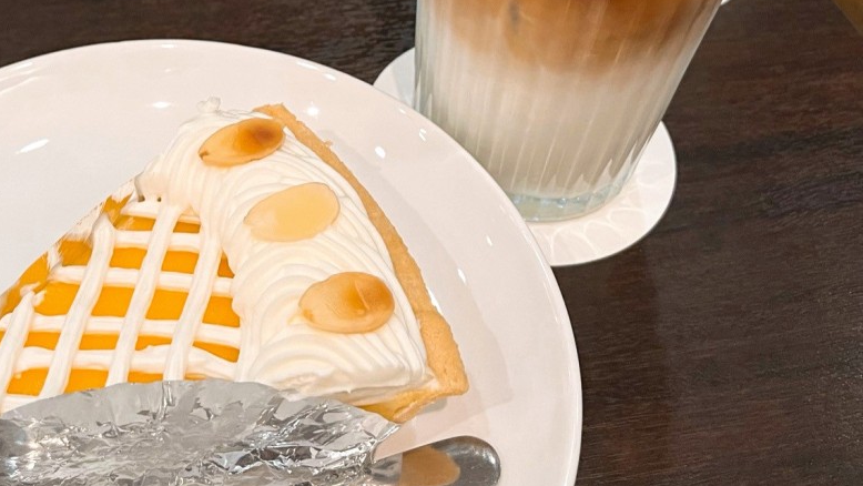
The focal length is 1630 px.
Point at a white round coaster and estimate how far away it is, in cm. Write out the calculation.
Position in the image: (600, 221)
Edges: (374, 84), (653, 225)
Apparent span = √((653 − 374)² + (225 − 84)²) = 313 px
Real span ≈ 7.7 cm
Depth = focal length × real span / apparent span = 1630 × 7.7 / 313 = 40.1 cm
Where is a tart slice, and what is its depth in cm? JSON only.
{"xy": [203, 294], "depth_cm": 33.9}
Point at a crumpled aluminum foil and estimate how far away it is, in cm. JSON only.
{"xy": [142, 448], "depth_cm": 33.3}
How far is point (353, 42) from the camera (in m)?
0.44
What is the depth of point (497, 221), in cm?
36.6
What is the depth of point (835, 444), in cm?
35.0
